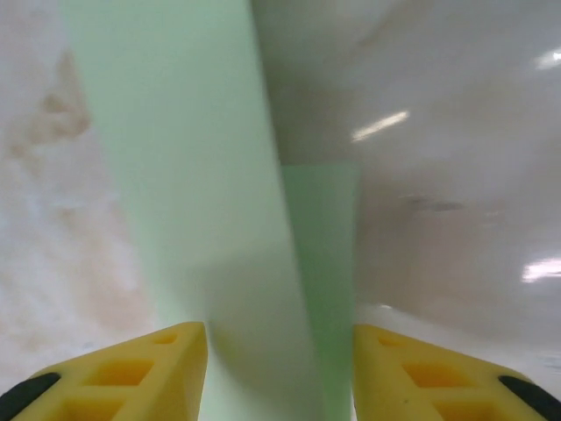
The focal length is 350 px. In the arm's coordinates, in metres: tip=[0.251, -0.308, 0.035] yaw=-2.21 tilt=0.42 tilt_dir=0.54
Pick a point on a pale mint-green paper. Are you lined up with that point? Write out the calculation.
Pale mint-green paper: pixel (188, 175)
Where the gripper would land: (277, 339)
Error right in the image ≈ -0.027 m
Error up in the image ≈ 0.042 m
Image right, in the arm's axes = (cos(yaw), sin(yaw)) = (cos(-2.21), sin(-2.21)) = (-0.597, -0.803)
Image up, in the arm's axes = (-sin(yaw), cos(yaw)) = (0.803, -0.597)
Move = error right × image right + error up × image up = -0.027 × (-0.597, -0.803) + 0.042 × (0.803, -0.597) = (0.050, -0.003) m
Target = tip + move = (0.251, -0.308) + (0.050, -0.003) = (0.301, -0.311) m
Length of the move = √(0.050² + (-0.003)²) = 0.050 m
Lined up (within 0.02 m)? 0.050 ≥ 0.02, so no
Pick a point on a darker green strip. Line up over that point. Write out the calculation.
Darker green strip: pixel (322, 263)
Where the gripper would land: (277, 339)
Error right in the image ≈ 0.006 m
Error up in the image ≈ 0.016 m
Image right, in the arm's axes = (cos(yaw), sin(yaw)) = (cos(-2.21), sin(-2.21)) = (-0.597, -0.803)
Image up, in the arm's axes = (-sin(yaw), cos(yaw)) = (0.803, -0.597)
Move = error right × image right + error up × image up = 0.006 × (-0.597, -0.803) + 0.016 × (0.803, -0.597) = (0.009, -0.014) m
Target = tip + move = (0.251, -0.308) + (0.009, -0.014) = (0.260, -0.322) m
Length of the move = √(0.009² + (-0.014)²) = 0.017 m
Already lined up (within 0.02 m)? 0.017 < 0.02, so yes
